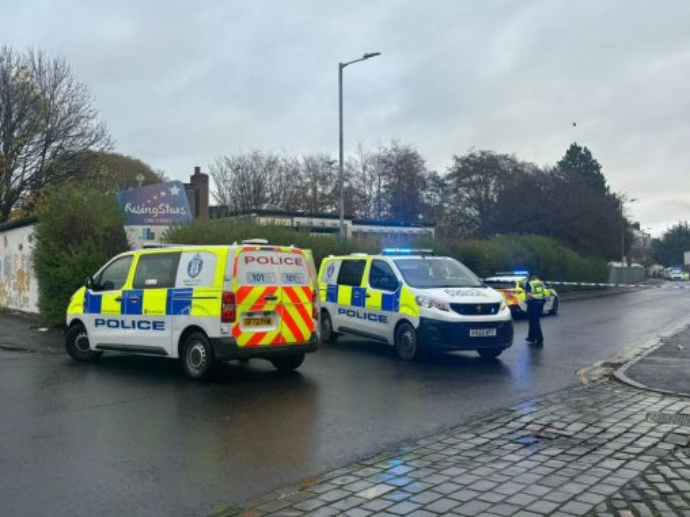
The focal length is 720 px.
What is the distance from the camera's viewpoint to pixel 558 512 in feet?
15.8

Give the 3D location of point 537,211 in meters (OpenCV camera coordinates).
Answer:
(13.38, -3.32, 50.91)

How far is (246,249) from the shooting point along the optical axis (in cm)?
996

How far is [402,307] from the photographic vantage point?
12462mm

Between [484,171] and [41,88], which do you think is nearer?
[41,88]

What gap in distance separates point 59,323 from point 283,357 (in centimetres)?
875

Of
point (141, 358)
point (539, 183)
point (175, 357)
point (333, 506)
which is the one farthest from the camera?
point (539, 183)

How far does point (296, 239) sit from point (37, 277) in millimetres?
7281

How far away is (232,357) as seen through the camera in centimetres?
958

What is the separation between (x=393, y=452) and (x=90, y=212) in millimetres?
13553

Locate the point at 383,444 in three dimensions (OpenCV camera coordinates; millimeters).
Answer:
(348, 1687, 6519)

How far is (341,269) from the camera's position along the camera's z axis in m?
14.8

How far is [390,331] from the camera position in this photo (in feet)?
42.1

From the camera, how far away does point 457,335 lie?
463 inches

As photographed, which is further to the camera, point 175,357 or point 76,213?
point 76,213

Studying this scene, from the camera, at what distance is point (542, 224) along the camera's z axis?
51.3m

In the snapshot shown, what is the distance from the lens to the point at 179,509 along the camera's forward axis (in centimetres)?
467

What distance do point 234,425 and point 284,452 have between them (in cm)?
117

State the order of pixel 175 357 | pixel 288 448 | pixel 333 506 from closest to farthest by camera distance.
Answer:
pixel 333 506
pixel 288 448
pixel 175 357

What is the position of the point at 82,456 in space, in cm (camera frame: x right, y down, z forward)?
(-221, 167, 588)

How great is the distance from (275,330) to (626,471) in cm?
534

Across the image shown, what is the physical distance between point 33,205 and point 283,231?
57.2 feet

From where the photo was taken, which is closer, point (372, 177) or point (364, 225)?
point (364, 225)
